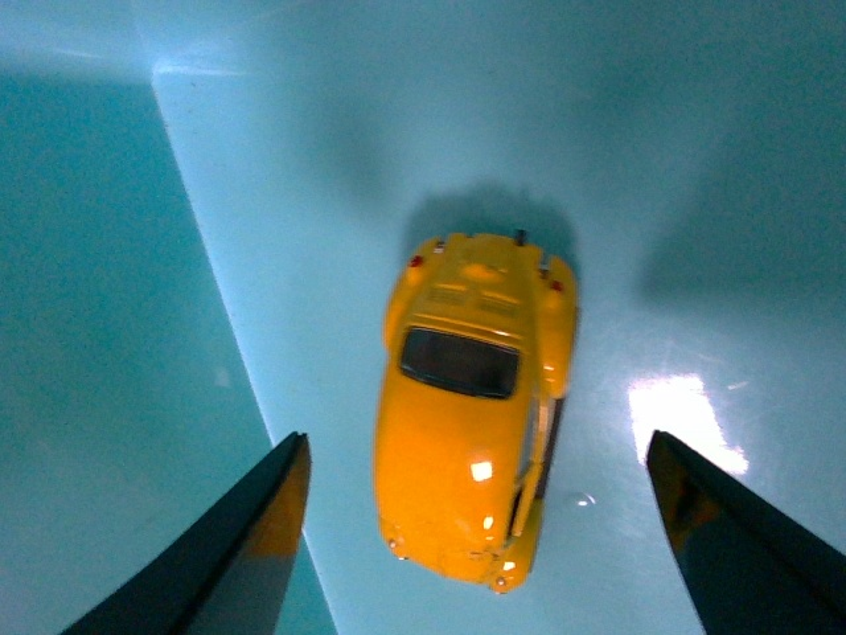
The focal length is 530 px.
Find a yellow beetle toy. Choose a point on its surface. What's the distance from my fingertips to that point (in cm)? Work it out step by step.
Where the fingertips would meet: at (468, 436), depth ≈ 10.2 cm
Yellow beetle toy: at (473, 404), depth ≈ 11.3 cm
Ahead = object depth - fingertip depth = 11.3 - 10.2 = 1.1 cm
Right of the fingertips ≈ 0.2 cm
Down from the fingertips ≈ -0.5 cm
Straight-line distance = sqrt(ahead^2 + right^2 + down^2) = sqrt(1.1^2 + 0.2^2 + (-0.5)^2) = 1.2 cm
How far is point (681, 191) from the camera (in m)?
0.119
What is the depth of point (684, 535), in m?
0.089
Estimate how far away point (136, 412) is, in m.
0.161
